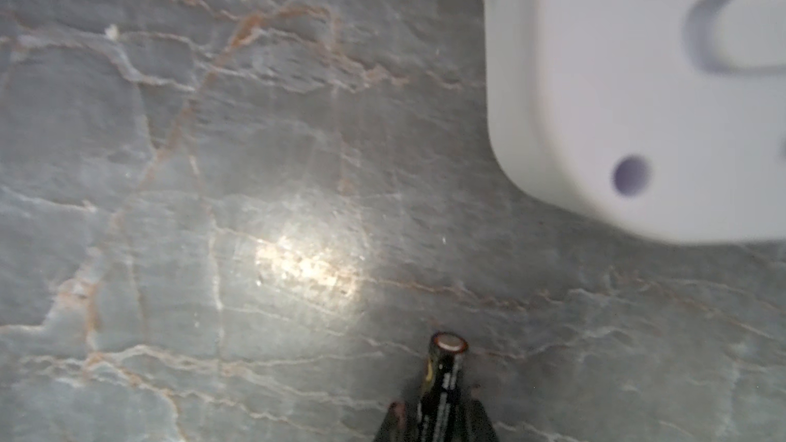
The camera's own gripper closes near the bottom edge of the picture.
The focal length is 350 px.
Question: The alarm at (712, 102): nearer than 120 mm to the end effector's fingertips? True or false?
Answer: True.

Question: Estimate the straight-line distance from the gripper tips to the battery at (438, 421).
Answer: 0.6 cm, roughly.

